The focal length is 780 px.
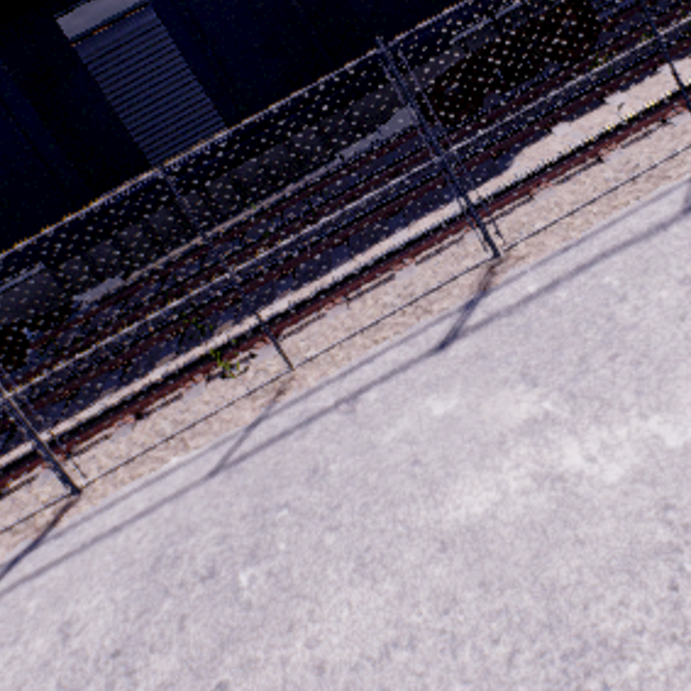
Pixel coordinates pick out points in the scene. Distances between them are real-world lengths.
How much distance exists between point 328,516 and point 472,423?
104cm

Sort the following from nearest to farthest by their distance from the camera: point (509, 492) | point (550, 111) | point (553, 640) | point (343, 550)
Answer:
point (553, 640) → point (509, 492) → point (343, 550) → point (550, 111)

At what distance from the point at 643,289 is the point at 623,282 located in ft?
0.67

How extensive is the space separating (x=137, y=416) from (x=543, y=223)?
14.2 feet

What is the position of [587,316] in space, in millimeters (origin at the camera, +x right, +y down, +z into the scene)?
(1693, -207, 5345)

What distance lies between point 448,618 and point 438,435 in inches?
48.8

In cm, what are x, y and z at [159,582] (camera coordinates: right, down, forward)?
(-112, 143, 573)

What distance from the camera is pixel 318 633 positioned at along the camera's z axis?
15.4 feet

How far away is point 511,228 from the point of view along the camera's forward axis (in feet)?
23.1

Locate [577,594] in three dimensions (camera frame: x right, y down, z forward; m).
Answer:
(1.10, 1.12, 3.82)

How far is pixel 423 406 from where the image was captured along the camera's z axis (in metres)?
5.56

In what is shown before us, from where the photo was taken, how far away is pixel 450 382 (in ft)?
18.5

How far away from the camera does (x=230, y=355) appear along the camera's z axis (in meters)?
8.08

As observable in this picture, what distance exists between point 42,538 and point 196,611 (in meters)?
2.58

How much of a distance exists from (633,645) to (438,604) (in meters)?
1.15

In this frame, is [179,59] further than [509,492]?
Yes

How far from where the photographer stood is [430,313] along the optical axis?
6.68 meters

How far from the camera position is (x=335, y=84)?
34.2 ft

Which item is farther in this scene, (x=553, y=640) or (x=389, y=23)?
(x=389, y=23)

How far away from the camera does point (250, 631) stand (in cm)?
498

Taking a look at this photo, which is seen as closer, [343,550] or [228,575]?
[343,550]

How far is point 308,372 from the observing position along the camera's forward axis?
7069 mm

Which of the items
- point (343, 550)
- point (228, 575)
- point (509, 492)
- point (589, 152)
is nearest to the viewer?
point (509, 492)
